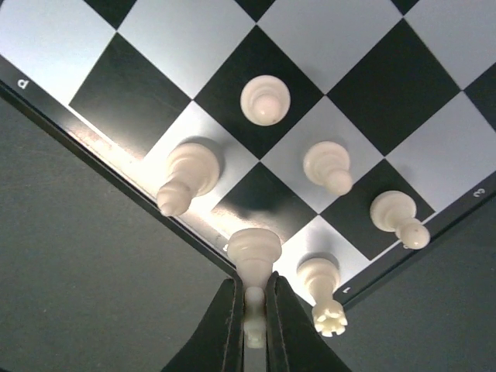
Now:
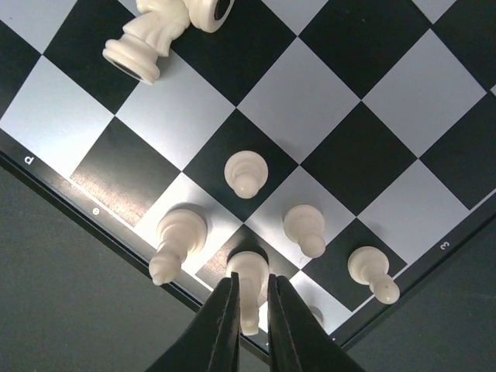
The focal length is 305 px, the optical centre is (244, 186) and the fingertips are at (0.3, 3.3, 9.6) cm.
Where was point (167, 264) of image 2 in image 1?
[176, 195]
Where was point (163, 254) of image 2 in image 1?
[173, 185]
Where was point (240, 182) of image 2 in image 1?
[261, 105]
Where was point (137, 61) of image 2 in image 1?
out of view
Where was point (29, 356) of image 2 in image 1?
[38, 297]
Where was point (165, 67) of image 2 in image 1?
out of view
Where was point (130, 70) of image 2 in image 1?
out of view
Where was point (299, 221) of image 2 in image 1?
[322, 158]
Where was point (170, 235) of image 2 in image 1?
[180, 168]
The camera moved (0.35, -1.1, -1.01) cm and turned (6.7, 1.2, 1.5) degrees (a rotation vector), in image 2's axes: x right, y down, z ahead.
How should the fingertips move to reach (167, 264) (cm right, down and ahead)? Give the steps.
Match in image 1: (176, 195)
Lens distortion: small
Without the rotation = (176, 195) rotated by (-6.7, -1.2, -1.5) degrees = (169, 233)
Shift in y = 233 - 264 = -31 px
Pixels from centre = 233 - 186 = 47 px
Depth = (focal length × move down - pixels from centre × move ahead) / shift = (305 × (-1.1) - 47 × (-1.01)) / (-31) = (-335.5 - (-47.47)) / (-31) = -288.03 / (-31) = 9.3 cm
Right of the camera = (x - centre x) × depth / focal length = (167 - 244) × 9.3 / 305 = -2.3 cm
Down from the camera = (y - centre y) × depth / focal length = (264 - 186) × 9.3 / 305 = 2.4 cm
From the fingertips = (right, down, depth) - fingertips = (-2.3, 2.4, 9.3) - (0.3, 3.3, 9.6) = (-2.6, -0.9, -0.3) cm
Between the fingers? maybe
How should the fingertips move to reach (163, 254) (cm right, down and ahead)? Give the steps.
Match in image 1: (173, 185)
Lens distortion: small
Without the rotation = (173, 185) rotated by (-6.7, -1.2, -1.5) degrees = (166, 223)
Shift in y = 223 - 254 = -31 px
Pixels from centre = 223 - 186 = 37 px
Depth = (focal length × move down - pixels from centre × move ahead) / shift = (305 × (-1.1) - 37 × (-1.01)) / (-31) = (-335.5 - (-37.37)) / (-31) = -298.13 / (-31) = 9.6 cm
Right of the camera = (x - centre x) × depth / focal length = (163 - 244) × 9.6 / 305 = -2.5 cm
Down from the camera = (y - centre y) × depth / focal length = (254 - 186) × 9.6 / 305 = 2.1 cm
From the fingertips = (right, down, depth) - fingertips = (-2.5, 2.1, 9.6) - (0.3, 3.3, 9.6) = (-2.8, -1.2, 0.0) cm
Between the fingers? maybe
